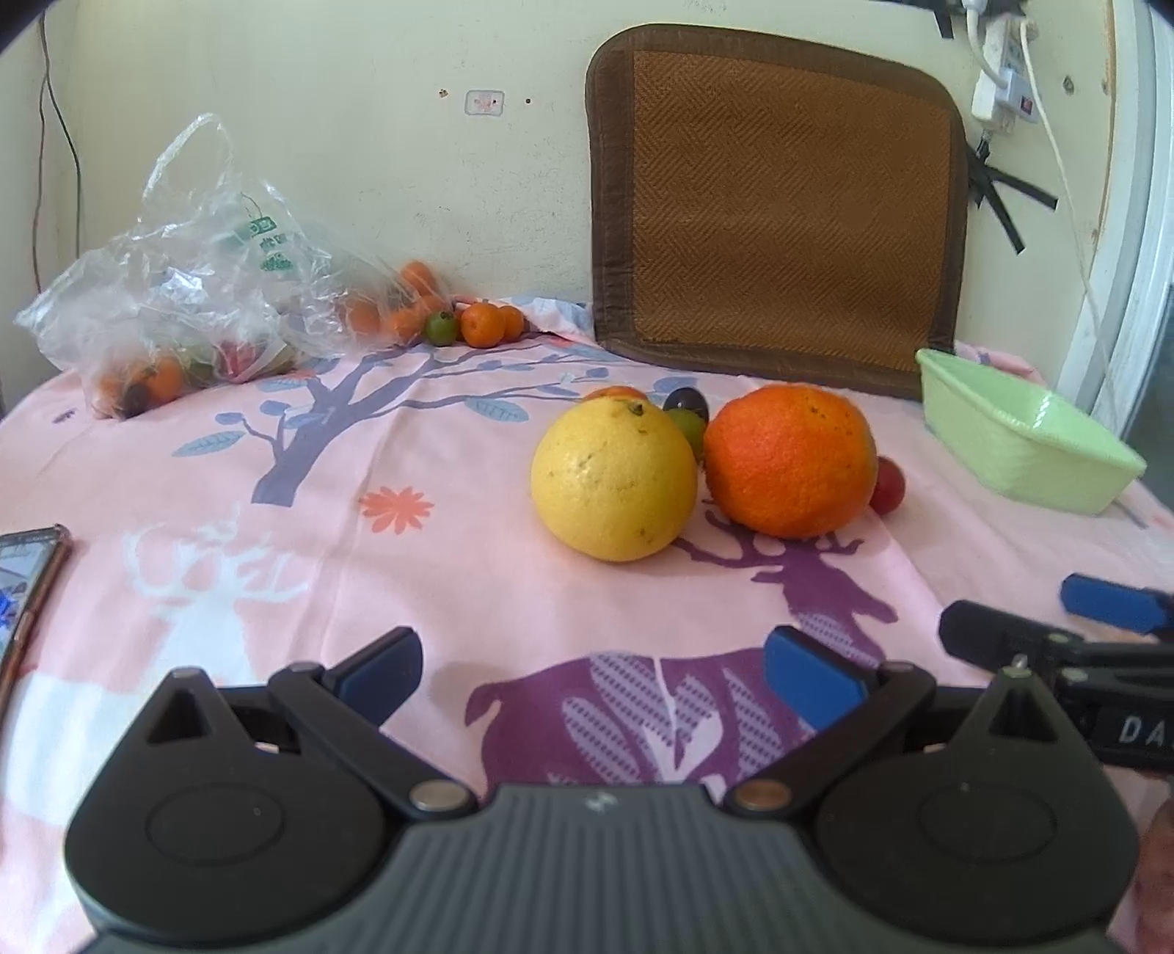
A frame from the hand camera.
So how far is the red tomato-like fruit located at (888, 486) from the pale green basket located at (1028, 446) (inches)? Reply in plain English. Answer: Going straight from the red tomato-like fruit located at (888, 486) to the pale green basket located at (1028, 446) covers 4.9 inches.
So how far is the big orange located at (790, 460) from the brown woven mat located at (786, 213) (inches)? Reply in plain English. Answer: Going straight from the big orange located at (790, 460) to the brown woven mat located at (786, 213) covers 14.2 inches.
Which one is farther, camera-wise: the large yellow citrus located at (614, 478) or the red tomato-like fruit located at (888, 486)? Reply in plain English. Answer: In terms of distance to the camera, between the large yellow citrus located at (614, 478) and the red tomato-like fruit located at (888, 486) the larger belongs to the red tomato-like fruit.
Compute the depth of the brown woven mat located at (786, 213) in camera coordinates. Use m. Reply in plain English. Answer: Relative to the camera, the brown woven mat located at (786, 213) sits at a depth of 0.435 metres.
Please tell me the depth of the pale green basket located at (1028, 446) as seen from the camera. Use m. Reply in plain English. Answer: The pale green basket located at (1028, 446) lies at roughly 0.261 metres from the camera.
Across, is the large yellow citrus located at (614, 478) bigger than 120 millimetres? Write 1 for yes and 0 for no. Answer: 0
